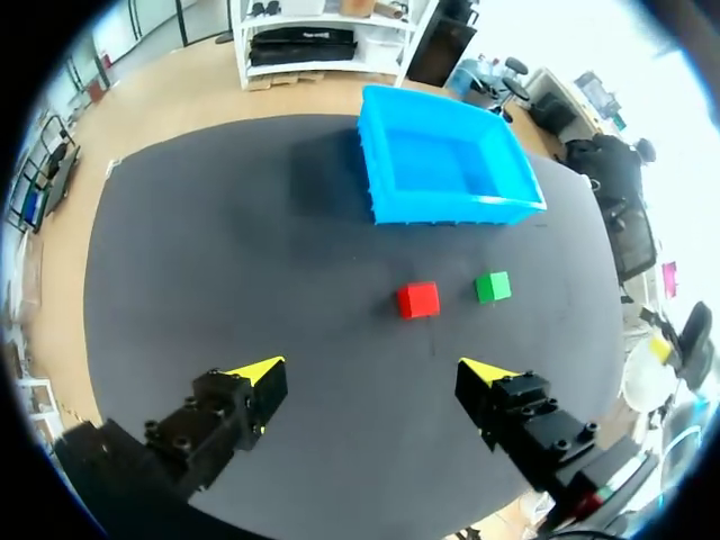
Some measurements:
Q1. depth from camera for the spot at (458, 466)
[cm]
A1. about 21.2 cm

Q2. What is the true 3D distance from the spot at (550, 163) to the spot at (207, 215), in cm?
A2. about 67.5 cm

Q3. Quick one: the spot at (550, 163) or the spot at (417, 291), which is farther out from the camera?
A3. the spot at (550, 163)

